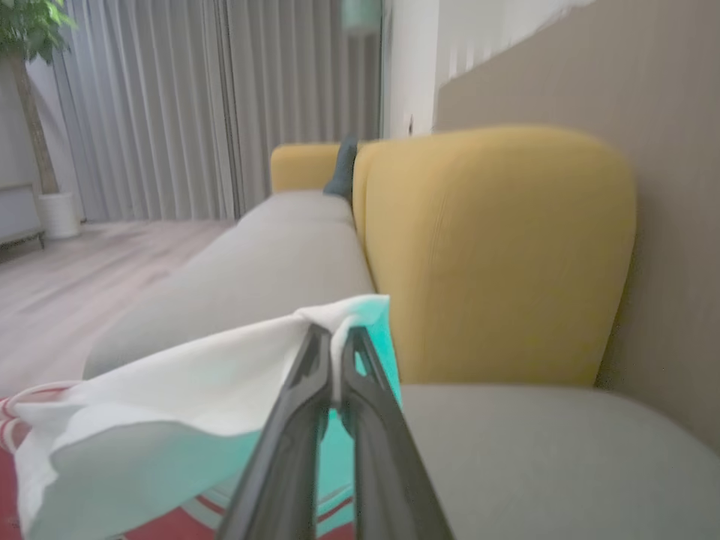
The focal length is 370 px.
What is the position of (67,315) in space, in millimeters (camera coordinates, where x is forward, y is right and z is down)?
(1518, -1300, 197)

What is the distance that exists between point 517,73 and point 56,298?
2129mm

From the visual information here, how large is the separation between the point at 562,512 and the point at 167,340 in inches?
23.61

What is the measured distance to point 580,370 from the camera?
23.06 inches

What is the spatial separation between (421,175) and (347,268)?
1.435ft

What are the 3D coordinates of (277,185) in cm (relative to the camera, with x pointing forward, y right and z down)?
(285.8, -63.5, -64.6)

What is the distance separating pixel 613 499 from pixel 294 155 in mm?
2779

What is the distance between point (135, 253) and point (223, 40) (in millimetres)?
2136

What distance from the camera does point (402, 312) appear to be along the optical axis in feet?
2.104

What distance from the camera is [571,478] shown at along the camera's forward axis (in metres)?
0.321

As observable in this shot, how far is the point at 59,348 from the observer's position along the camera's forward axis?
125.1 cm

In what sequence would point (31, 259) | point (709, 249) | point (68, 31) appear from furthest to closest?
1. point (68, 31)
2. point (31, 259)
3. point (709, 249)

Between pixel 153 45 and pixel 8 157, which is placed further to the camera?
pixel 153 45

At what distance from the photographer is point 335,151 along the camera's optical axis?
2738mm

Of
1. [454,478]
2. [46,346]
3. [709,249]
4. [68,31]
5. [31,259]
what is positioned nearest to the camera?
[454,478]

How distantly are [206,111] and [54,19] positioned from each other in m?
1.258

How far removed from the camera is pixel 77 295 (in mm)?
1745

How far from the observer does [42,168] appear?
9.448 ft

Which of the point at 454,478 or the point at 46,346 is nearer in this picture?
the point at 454,478

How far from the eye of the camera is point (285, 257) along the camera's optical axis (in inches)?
40.87

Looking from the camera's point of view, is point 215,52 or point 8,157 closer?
point 8,157

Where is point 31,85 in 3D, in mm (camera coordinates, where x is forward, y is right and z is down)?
(2837, -2674, -1514)

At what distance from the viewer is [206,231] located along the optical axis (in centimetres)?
319.7
